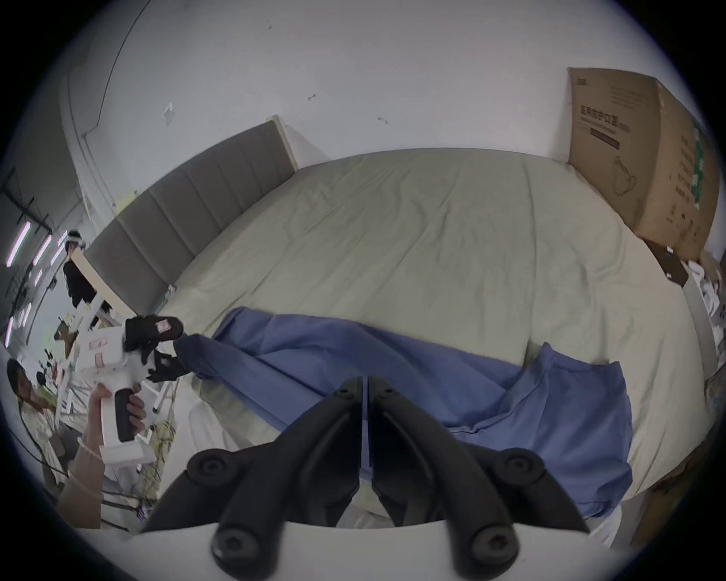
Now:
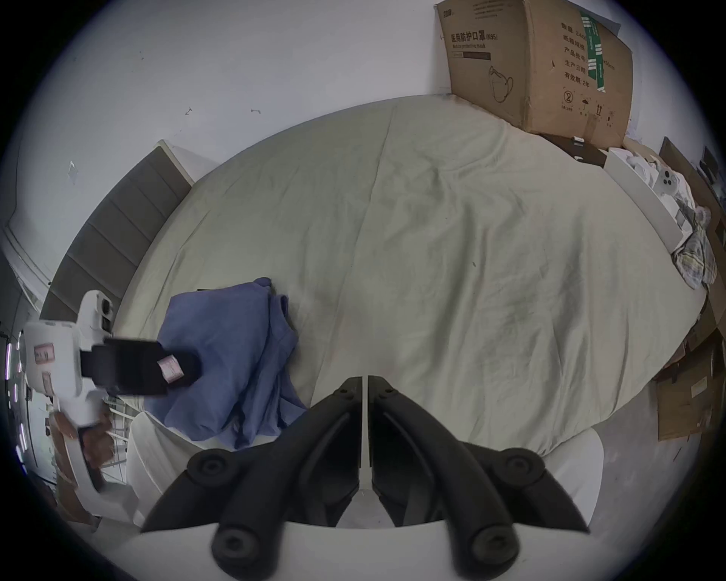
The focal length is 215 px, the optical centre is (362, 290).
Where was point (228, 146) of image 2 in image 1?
[345, 145]
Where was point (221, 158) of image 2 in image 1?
[334, 154]
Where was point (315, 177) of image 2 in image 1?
[472, 226]
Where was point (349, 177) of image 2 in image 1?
[510, 243]
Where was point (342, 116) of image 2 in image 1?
[474, 158]
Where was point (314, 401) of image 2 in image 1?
hidden
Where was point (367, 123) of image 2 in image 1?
[506, 178]
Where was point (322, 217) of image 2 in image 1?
[492, 280]
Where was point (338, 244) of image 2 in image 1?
[513, 318]
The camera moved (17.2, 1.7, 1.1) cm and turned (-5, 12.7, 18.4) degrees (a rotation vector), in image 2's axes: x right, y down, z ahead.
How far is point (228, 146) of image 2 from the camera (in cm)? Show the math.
In image 1: (345, 145)
Lens distortion: too large to triangulate
Depth ≈ 82.7 cm
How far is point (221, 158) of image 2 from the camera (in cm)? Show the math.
In image 1: (334, 154)
Lens distortion: too large to triangulate
Depth ≈ 87.2 cm
